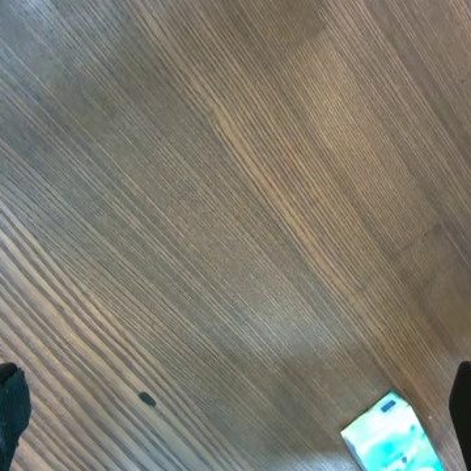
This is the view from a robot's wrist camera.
Query: The teal packet at column 386, row 438 is the target. How far do I shift sideways and vertically to align?
(a) 10.8 cm right / 19.6 cm up (b) 10.8 cm left / 19.6 cm down (c) 10.8 cm right / 19.6 cm down (d) 10.8 cm left / 19.6 cm up
Result: c
Query: Along the approach vector, what's the offset from the TCP to the teal packet at column 386, row 438?
(a) 52.5 cm (b) 101.0 cm (c) 14.2 cm (d) 27.3 cm
Result: c
